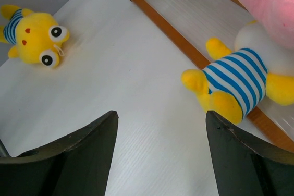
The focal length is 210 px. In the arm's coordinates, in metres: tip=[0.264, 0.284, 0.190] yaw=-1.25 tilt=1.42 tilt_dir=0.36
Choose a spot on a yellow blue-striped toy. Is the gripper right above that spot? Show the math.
Yellow blue-striped toy: at (237, 83)
Going straight down, the gripper lands at: (196, 160)
Offset right in the image ~ 0.066 m
Offset up in the image ~ 0.061 m
Image right, in the arm's axes = (cos(yaw), sin(yaw)) = (cos(-1.25), sin(-1.25)) = (0.315, -0.949)
Image up, in the arm's axes = (-sin(yaw), cos(yaw)) = (0.949, 0.315)
Move = offset right * image right + offset up * image up = 0.066 * (0.315, -0.949) + 0.061 * (0.949, 0.315) = (0.079, -0.043) m
Target = tip + move = (0.264, 0.284) + (0.079, -0.043) = (0.343, 0.241) m
Length of the move = sqrt(0.079**2 + (-0.043)**2) = 0.090 m
Lined up (within 0.02 m)? 0.090 >= 0.02, so no
